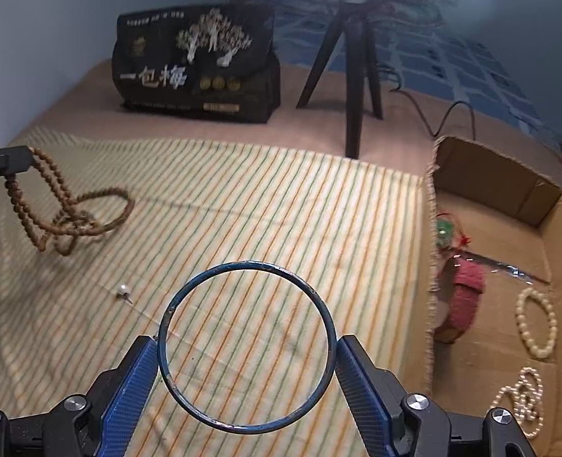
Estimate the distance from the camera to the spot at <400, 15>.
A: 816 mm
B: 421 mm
A

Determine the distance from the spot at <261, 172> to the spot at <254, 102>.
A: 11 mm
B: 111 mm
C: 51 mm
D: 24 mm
B

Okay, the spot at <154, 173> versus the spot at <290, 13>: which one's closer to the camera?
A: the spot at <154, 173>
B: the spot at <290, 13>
A

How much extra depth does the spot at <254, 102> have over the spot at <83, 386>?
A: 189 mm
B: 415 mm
A

